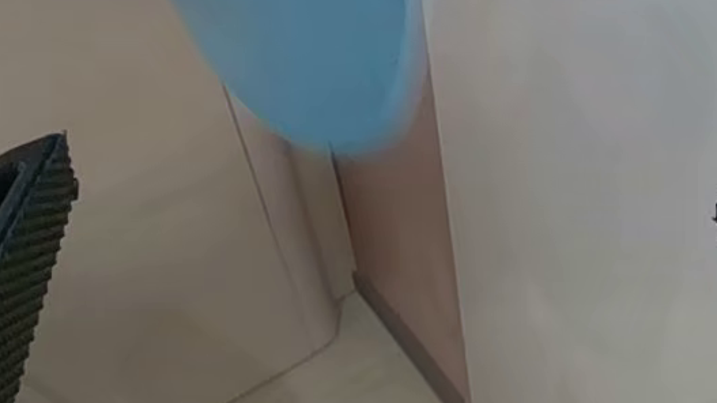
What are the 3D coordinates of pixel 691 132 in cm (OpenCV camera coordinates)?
(14.2, -2.9, 38.2)

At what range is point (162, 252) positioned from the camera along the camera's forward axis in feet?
3.032

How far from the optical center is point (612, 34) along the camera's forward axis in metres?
0.394

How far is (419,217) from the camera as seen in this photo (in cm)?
86.0

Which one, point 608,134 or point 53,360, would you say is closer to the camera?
point 608,134

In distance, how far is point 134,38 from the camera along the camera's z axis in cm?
77.5

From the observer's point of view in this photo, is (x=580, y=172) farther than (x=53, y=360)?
No

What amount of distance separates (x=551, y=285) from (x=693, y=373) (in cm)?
12.2

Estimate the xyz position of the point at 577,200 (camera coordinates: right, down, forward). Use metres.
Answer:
(0.123, 0.000, 0.501)

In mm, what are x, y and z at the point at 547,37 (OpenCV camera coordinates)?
(93, -80, 439)

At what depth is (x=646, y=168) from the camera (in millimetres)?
425

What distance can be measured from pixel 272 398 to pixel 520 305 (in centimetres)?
53.3

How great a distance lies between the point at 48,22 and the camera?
2.375 feet

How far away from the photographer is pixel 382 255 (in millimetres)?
1031

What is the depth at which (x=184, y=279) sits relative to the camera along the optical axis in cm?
96.4

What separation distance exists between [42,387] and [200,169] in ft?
0.992

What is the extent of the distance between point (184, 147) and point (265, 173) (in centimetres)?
10.9

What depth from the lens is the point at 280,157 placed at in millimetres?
953

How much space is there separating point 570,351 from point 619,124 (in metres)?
0.239

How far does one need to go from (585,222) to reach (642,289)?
0.048m
